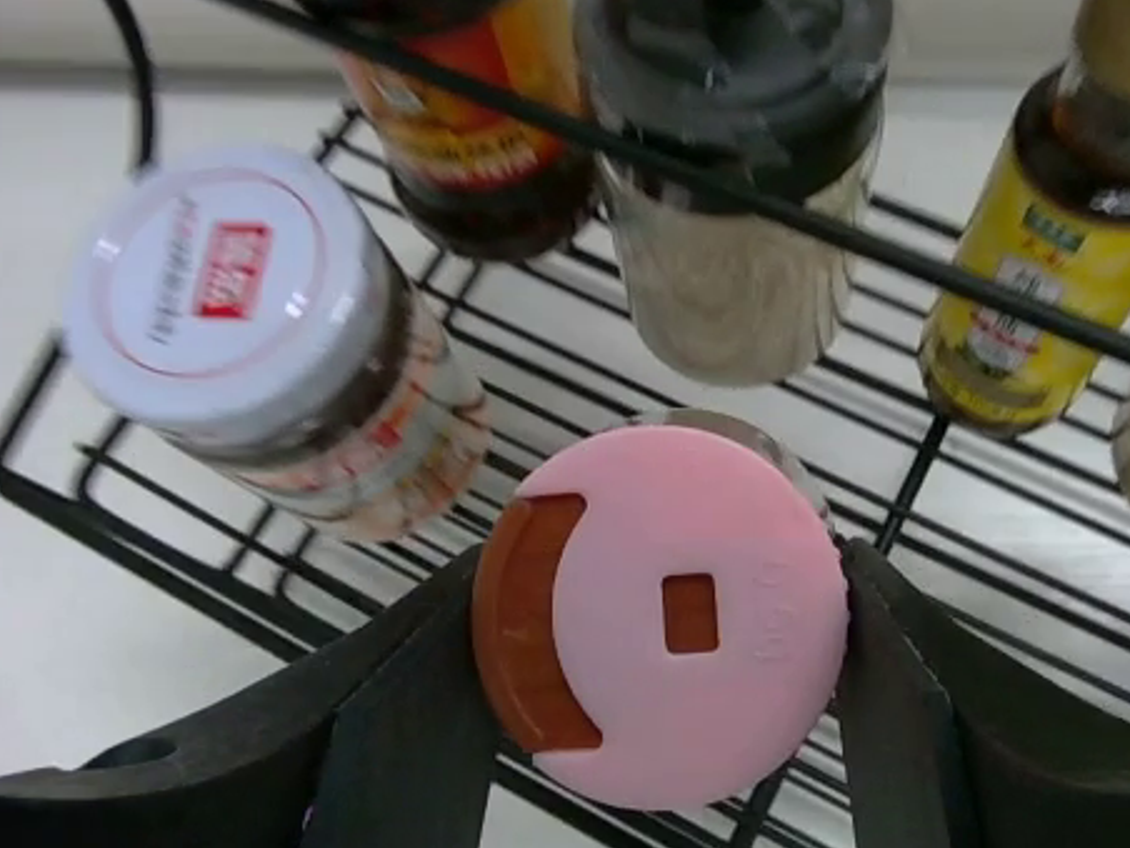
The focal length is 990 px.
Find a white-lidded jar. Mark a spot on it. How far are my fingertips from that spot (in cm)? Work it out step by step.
Where the fingertips would meet: at (672, 563), depth ≈ 14.9 cm
White-lidded jar: at (241, 316), depth ≈ 18.9 cm
Forward = object depth − fingertip depth = 18.9 − 14.9 = 4.0 cm
Right of the fingertips ≈ -8.4 cm
Down from the fingertips ≈ -4.2 cm
Total distance = √(forward² + right² + down²) = √(4.0² + (-8.4)² + (-4.2)²) = 10.2 cm
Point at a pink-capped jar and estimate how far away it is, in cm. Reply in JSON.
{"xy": [666, 616], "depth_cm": 12.1}
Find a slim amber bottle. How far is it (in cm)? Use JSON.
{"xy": [1128, 156], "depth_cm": 16.8}
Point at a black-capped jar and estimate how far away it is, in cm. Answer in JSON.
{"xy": [728, 106], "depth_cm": 18.3}
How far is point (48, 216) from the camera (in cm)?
49.2
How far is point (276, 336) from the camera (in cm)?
18.7
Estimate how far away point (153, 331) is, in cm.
19.0
